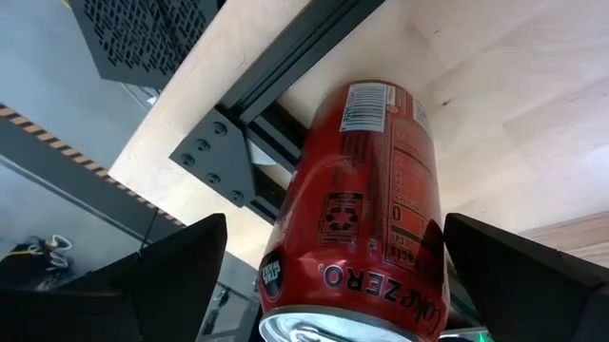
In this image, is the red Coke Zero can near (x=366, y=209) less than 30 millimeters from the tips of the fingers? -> yes
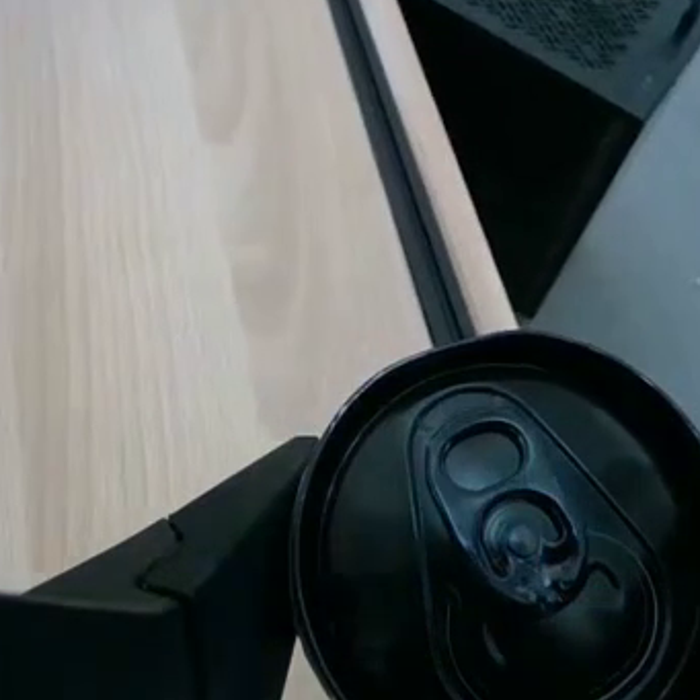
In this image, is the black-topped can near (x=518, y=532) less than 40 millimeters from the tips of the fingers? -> yes
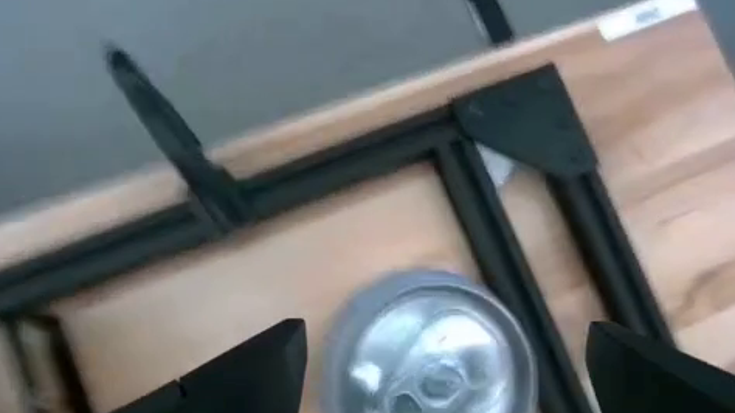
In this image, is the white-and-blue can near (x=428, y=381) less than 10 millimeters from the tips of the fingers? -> no
